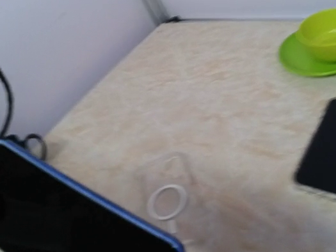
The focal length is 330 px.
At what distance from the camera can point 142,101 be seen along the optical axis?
0.646m

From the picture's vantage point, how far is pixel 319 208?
1.081ft

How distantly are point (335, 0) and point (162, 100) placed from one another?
384 millimetres

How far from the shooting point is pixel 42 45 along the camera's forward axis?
0.733 metres

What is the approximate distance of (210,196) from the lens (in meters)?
0.408

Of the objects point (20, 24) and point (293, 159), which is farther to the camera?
point (20, 24)

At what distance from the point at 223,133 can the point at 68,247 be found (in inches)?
13.38

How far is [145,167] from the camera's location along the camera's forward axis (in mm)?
504

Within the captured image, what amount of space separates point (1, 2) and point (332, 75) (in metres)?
0.670

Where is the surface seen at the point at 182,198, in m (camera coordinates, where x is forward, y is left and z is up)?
(0.426, -0.019, -0.096)

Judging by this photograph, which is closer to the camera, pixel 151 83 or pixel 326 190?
pixel 326 190

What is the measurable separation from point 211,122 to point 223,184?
124 millimetres

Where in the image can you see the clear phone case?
[167,192]

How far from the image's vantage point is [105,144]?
595 mm

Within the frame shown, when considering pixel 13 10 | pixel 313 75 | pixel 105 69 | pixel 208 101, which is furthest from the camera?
pixel 105 69

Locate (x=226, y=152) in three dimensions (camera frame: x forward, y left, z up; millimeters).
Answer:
(449, -82, -37)

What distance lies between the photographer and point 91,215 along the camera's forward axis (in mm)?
171

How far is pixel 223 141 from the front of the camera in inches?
18.42
